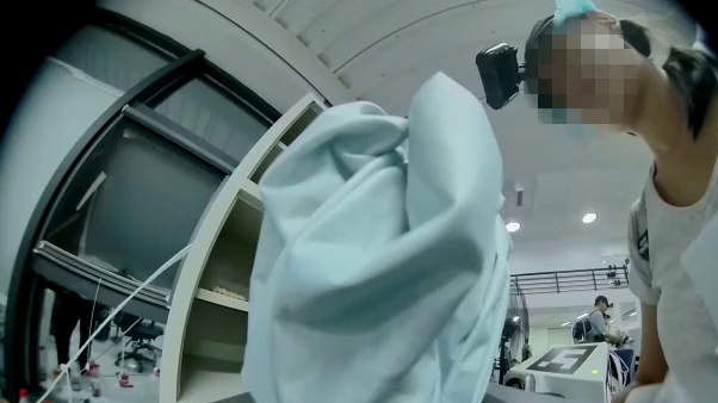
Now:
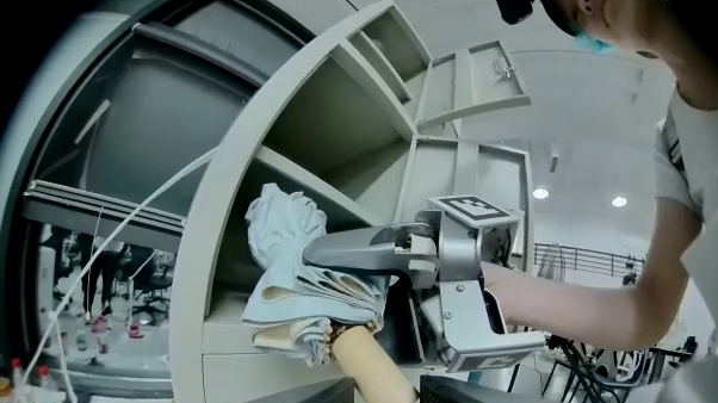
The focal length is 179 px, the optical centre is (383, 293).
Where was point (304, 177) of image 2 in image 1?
[231, 302]
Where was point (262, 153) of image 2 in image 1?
[200, 293]
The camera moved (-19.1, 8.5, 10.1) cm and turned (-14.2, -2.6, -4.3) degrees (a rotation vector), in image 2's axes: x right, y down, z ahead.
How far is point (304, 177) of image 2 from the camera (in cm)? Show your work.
Match in image 1: (231, 302)
Lens distortion: too large to triangulate
Depth by eye ≈ 21.9 cm
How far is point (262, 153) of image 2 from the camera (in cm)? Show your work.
Match in image 1: (200, 293)
Lens distortion: too large to triangulate
Depth by eye ≈ 16.5 cm
